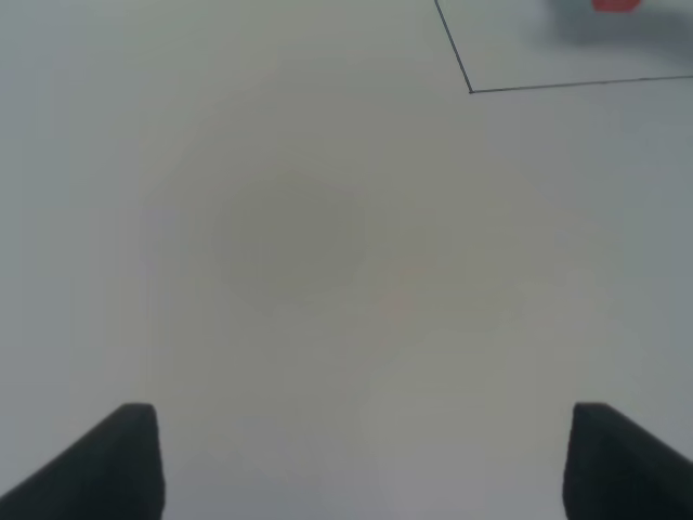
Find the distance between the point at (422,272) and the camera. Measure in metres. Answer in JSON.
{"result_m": 0.419}
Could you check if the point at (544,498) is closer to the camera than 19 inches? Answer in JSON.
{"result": true}
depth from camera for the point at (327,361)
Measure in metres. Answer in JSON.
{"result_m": 0.376}
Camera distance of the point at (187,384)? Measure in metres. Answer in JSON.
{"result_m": 0.362}
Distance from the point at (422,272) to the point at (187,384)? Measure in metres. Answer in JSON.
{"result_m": 0.159}
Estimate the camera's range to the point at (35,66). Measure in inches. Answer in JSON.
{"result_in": 20.6}
